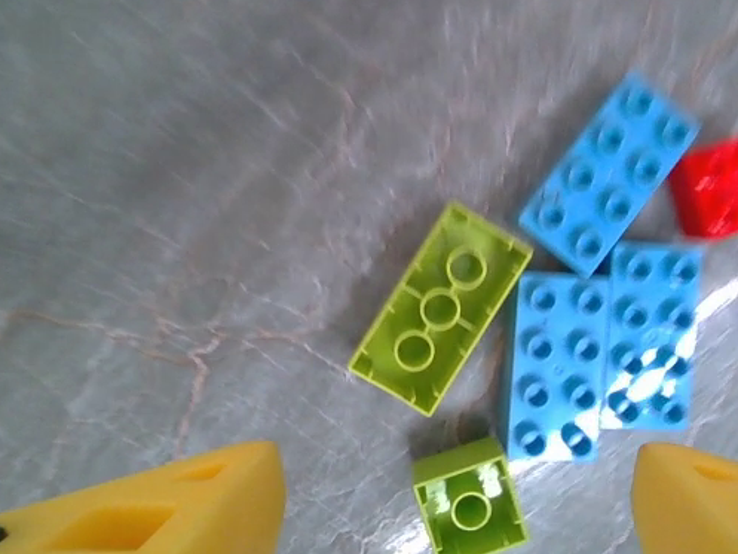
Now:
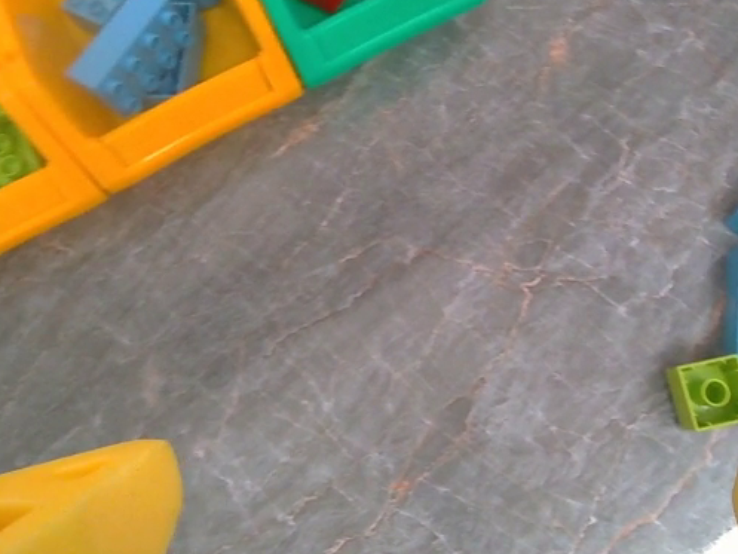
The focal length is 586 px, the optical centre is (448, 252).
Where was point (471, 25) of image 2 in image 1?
out of view
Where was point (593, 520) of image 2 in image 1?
out of view
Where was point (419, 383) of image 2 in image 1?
hidden
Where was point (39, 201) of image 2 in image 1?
out of view
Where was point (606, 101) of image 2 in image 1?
[313, 14]
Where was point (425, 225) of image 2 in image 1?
[17, 270]
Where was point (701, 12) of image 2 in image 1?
out of view
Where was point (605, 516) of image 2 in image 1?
out of view
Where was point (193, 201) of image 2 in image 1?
out of view
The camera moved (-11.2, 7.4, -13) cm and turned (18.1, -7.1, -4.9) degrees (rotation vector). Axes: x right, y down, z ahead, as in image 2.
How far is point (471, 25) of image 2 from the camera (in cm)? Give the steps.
Same point in image 1: out of view, so can't triangulate
Depth by eye ≈ 36.9 cm
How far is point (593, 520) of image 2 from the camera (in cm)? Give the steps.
Same point in image 1: out of view, so can't triangulate
Depth by eye ≈ 29.1 cm
